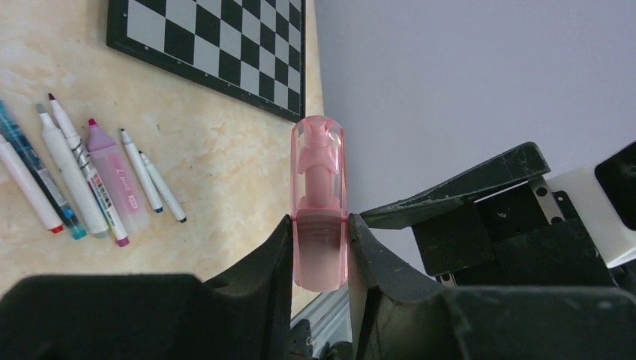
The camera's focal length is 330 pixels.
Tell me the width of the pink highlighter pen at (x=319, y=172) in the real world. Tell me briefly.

Somewhere near 2.3 centimeters.

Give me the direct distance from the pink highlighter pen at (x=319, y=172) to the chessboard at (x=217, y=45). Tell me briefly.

Close to 31.7 centimeters.

